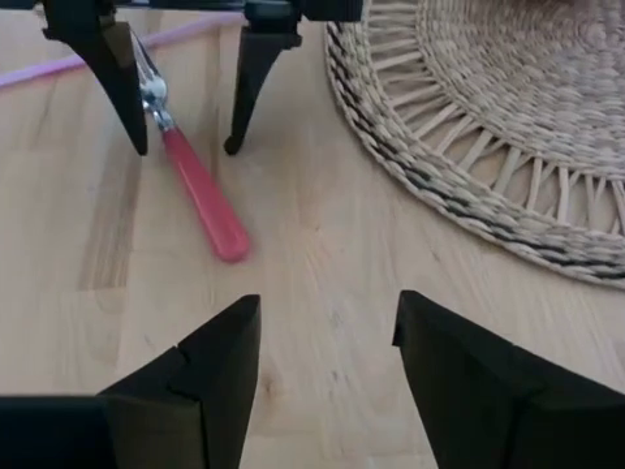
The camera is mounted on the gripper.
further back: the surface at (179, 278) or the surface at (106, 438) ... the surface at (179, 278)
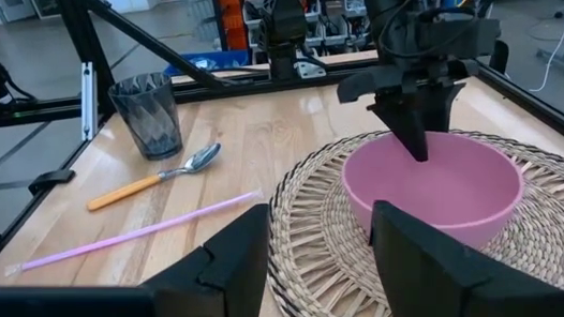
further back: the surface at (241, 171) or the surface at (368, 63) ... the surface at (368, 63)
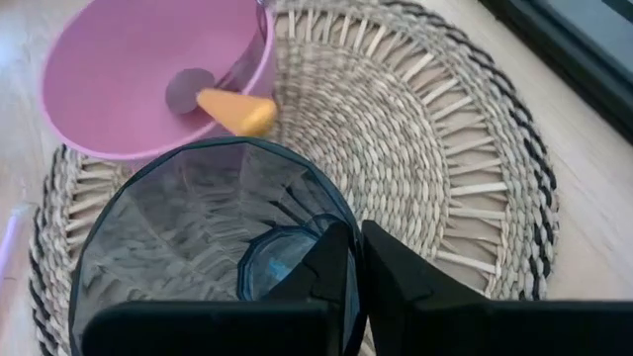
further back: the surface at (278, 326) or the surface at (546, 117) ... the surface at (546, 117)
